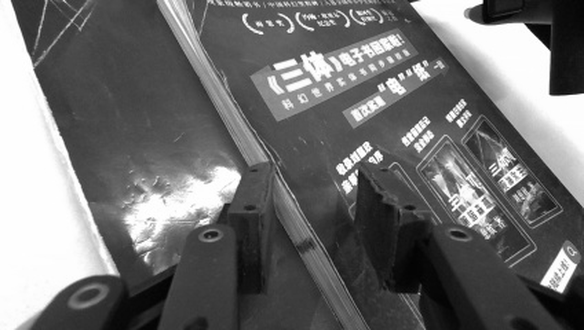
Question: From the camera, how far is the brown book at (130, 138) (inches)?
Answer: 4.2

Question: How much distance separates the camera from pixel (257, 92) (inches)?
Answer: 4.4

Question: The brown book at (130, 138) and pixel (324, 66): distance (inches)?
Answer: 3.4

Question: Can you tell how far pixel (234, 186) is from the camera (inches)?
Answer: 4.3

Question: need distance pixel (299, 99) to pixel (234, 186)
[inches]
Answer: 1.6

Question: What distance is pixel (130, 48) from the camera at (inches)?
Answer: 4.9

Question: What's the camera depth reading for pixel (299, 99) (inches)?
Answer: 4.5

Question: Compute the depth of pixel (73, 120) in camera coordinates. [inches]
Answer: 4.0

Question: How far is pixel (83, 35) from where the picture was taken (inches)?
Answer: 4.7

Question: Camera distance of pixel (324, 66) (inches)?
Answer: 5.4

